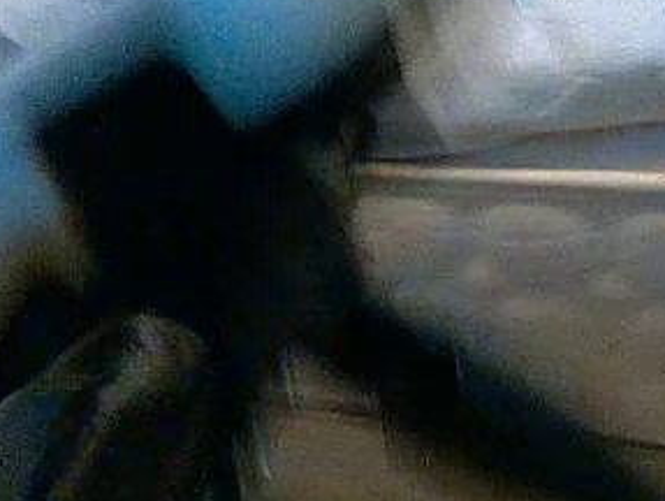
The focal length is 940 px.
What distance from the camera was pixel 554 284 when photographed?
19.65 inches

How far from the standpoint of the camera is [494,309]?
53.2cm

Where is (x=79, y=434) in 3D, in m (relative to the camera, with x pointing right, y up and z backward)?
(-0.020, -0.015, -0.077)

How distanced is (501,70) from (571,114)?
0.04m

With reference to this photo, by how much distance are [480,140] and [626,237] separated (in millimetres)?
88

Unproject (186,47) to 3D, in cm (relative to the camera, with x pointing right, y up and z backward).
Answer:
(-1.6, 2.3, -11.1)

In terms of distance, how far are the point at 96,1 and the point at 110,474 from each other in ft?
0.18

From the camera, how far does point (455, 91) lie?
0.44 meters

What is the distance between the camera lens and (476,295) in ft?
1.74

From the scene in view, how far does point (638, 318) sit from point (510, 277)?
0.07 m

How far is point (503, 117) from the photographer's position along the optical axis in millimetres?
438

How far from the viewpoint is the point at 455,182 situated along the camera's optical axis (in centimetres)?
47.1

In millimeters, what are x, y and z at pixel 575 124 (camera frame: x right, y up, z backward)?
(114, 59, -428)

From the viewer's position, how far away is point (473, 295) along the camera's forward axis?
1.741 ft

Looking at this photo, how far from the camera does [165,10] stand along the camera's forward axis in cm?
10.7

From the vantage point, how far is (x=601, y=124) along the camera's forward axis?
42.3cm

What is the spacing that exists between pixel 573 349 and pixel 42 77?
1.523 feet

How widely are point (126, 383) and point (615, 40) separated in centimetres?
36.3
